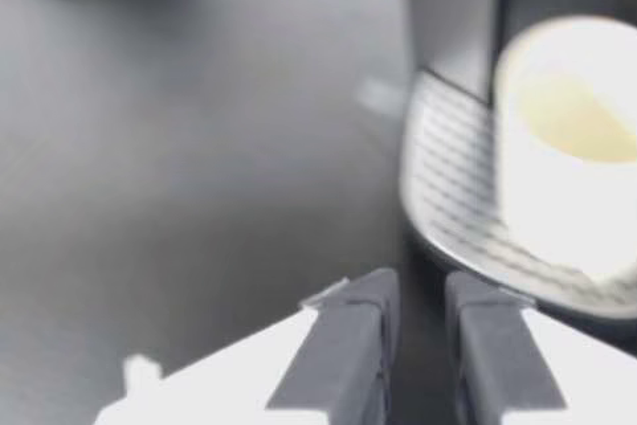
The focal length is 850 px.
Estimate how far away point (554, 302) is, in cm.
39.5
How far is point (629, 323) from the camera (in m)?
0.391
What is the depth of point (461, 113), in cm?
45.1
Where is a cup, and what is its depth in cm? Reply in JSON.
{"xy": [599, 105], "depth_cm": 38.5}
